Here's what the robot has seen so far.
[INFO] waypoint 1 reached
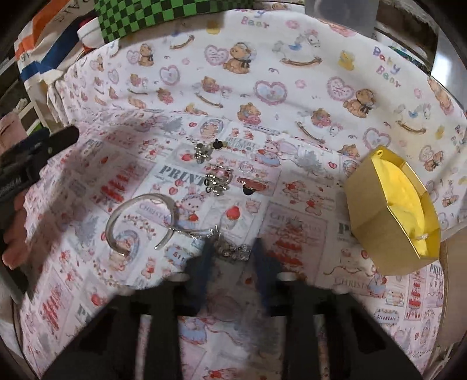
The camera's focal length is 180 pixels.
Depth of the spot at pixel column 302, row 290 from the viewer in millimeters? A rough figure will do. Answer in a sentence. That's 65 millimetres.
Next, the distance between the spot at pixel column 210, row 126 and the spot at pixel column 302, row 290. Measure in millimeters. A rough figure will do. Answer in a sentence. They're about 198 millimetres apart.
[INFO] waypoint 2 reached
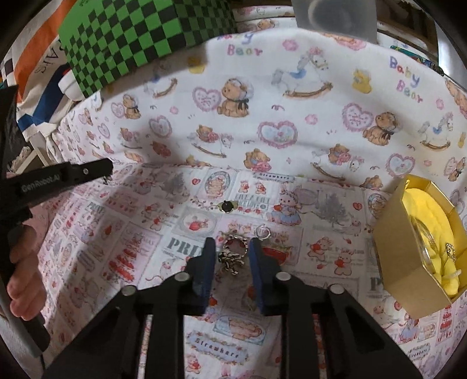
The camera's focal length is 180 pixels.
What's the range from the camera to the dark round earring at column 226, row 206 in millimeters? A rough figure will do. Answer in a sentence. The dark round earring at column 226, row 206 sits about 167 millimetres away.
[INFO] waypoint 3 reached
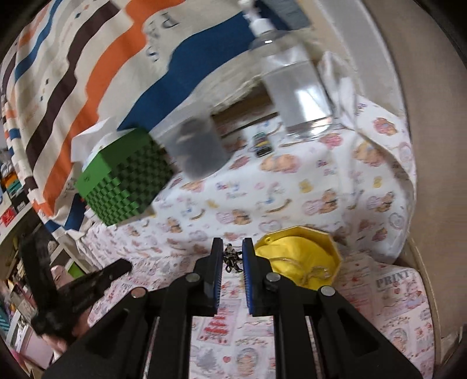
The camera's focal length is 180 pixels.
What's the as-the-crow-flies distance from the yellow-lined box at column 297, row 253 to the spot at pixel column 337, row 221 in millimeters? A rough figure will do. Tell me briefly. Best guess: 76 millimetres.
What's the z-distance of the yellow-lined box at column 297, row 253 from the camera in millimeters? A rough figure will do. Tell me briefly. Estimated at 223 millimetres.
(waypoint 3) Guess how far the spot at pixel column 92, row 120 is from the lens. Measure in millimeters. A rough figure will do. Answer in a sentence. Its depth is about 319 millimetres.
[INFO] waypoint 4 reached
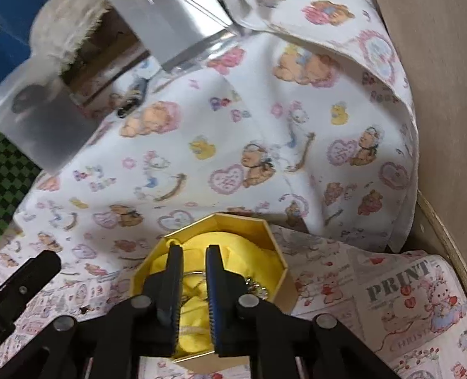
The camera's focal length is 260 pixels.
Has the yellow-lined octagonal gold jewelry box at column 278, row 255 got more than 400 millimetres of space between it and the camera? no
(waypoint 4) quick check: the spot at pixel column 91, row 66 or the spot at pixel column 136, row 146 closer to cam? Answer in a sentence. The spot at pixel column 136, row 146 is closer.
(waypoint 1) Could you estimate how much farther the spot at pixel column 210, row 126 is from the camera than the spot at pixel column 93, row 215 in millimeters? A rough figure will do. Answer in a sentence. I'd say 67 millimetres.
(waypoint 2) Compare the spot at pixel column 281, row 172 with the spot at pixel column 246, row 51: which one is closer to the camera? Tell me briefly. Should be the spot at pixel column 246, row 51.
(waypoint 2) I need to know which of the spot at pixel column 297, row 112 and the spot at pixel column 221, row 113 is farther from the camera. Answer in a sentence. The spot at pixel column 221, row 113 is more distant.
